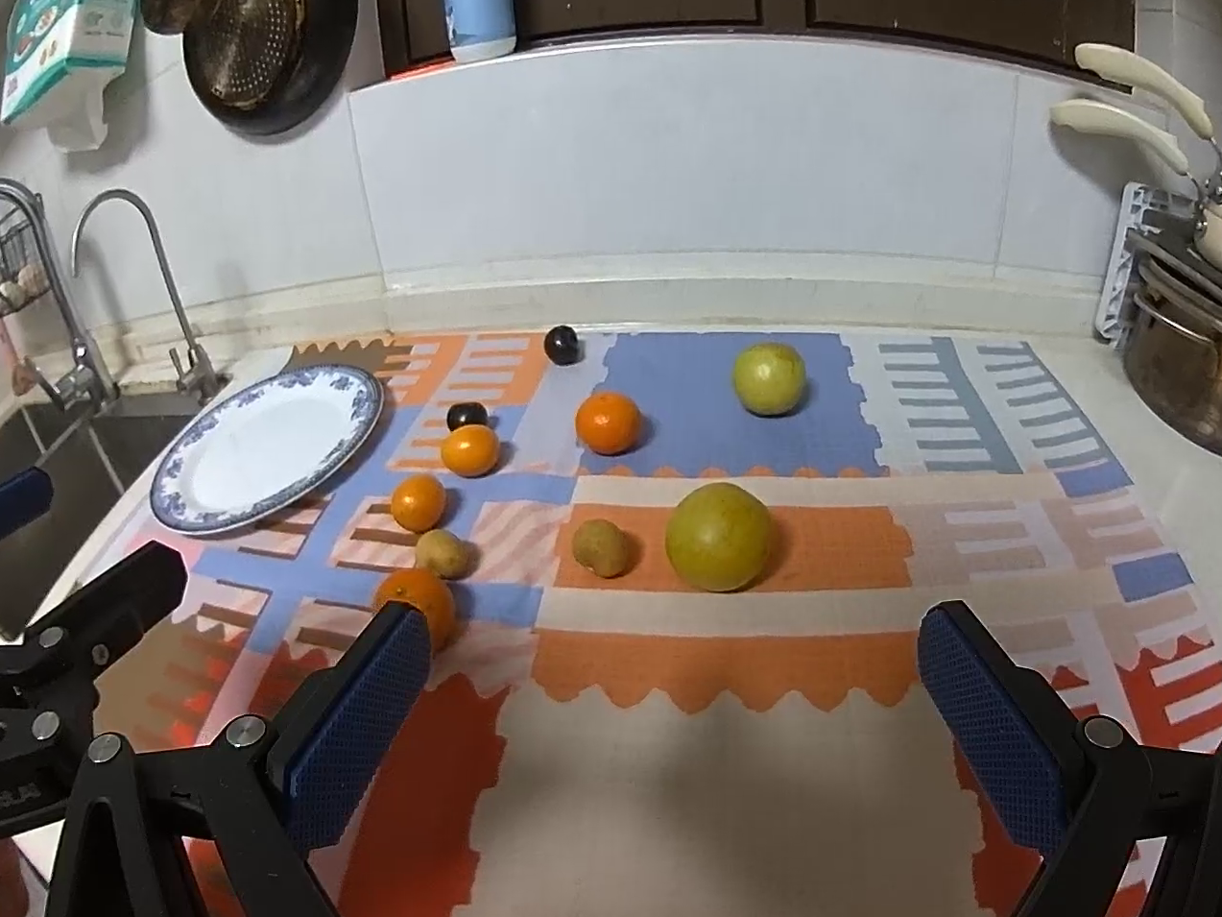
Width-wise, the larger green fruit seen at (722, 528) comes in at 4.7 cm.
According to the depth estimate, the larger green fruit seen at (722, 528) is 25.5 cm from the camera.
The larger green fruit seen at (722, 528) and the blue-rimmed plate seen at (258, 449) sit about 37.3 cm from each other.
